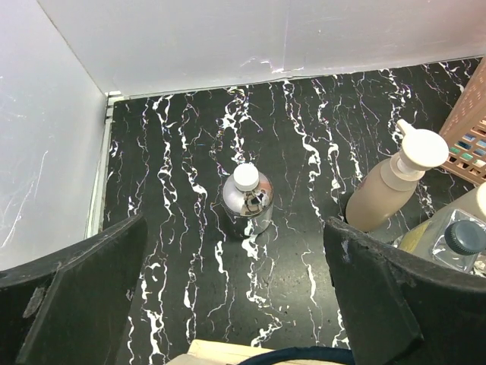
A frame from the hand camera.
Input: Work out how far the silver bottle near 247,204 is from the camera's viewpoint. In cm, please. Answer in a sentence.
Output: The silver bottle near 247,204 appears at a camera distance of 39.8 cm.
Input: find the forward offset of the cream cap near 424,149 from the fingertips along the gripper's axis
In cm, please. Answer in a sentence.
Output: The axial distance from the jaws to the cream cap near 424,149 is 15.4 cm.
Input: How far must I translate sideways so my jaws align with the cream cap near 424,149, in cm? Answer in a sentence.
Output: Relative to the jaws, the side-to-side position of the cream cap near 424,149 is 20.3 cm right.
Input: how much left or right till im lined up with the silver bottle near 247,204
In cm, please. Answer in a sentence.
Output: The left/right displacement of the silver bottle near 247,204 relative to the tool tip is 1.4 cm right.
